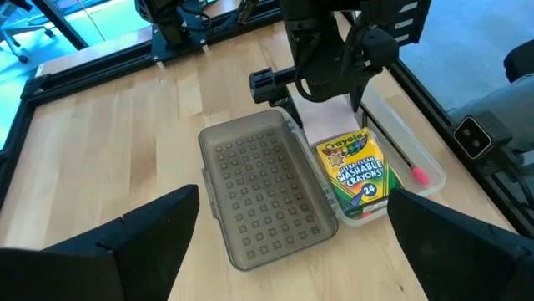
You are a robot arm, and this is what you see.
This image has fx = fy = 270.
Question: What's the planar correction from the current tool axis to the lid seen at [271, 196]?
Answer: The gripper should go 0.8 cm to the left and 12.7 cm down.

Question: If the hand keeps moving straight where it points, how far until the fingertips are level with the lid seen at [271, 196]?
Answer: Estimated 23.3 cm.

